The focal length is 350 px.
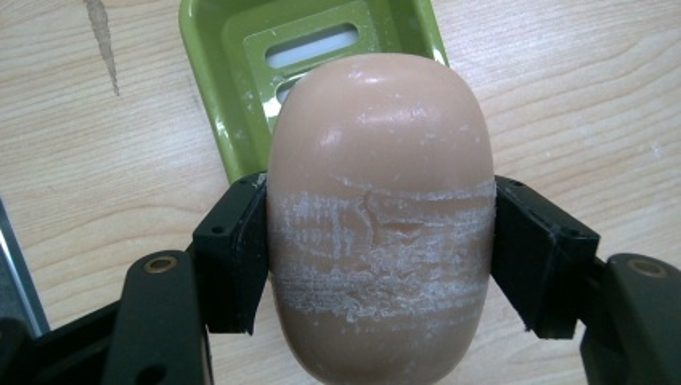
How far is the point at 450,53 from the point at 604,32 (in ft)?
0.24

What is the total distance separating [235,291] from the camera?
0.07 m

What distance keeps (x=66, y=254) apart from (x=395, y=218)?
0.18 m

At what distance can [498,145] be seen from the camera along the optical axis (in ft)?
0.55

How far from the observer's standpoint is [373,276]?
7.6cm

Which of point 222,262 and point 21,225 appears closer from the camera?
point 222,262

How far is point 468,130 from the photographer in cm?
7.7

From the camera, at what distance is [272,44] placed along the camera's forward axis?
0.518 feet

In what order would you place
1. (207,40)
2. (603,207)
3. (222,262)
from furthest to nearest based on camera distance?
1. (603,207)
2. (207,40)
3. (222,262)

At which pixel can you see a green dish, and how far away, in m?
[216,103], 0.134 m

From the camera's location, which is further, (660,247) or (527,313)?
(660,247)

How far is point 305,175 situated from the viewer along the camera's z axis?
0.07 meters

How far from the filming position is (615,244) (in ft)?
0.55

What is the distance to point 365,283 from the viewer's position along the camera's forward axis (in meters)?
0.08

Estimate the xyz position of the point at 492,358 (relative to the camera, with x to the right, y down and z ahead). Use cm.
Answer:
(7.6, 8.3, 17.2)

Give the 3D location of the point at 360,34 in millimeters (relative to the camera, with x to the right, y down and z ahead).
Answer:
(10, -72, 158)

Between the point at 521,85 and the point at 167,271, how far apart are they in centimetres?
17.0
